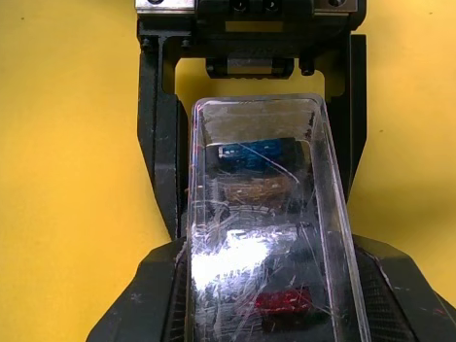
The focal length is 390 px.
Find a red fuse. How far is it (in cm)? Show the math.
Pixel: (294, 300)
Opposite edges: (255, 305), (310, 299)
Size in the image = √((310 − 255)² + (305 − 299)²) = 55 px
Physical size ≈ 1.3 cm
Depth = focal length × physical size ÷ size in the image = 390 × 1.3 ÷ 55 = 9.2 cm
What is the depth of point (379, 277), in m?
0.075
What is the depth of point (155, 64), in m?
0.130
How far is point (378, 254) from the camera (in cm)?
8.1
